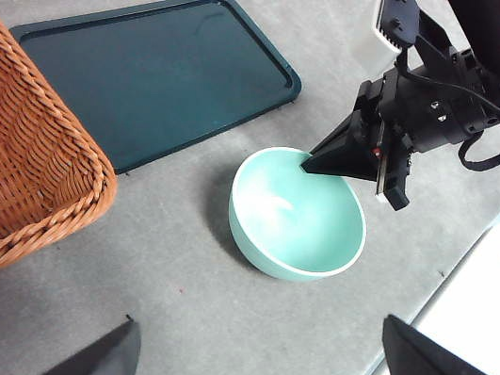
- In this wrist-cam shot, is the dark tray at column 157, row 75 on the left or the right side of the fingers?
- left
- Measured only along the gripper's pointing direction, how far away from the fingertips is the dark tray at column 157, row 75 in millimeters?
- approximately 336 mm
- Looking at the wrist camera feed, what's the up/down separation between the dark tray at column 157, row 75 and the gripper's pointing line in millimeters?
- up 62 mm
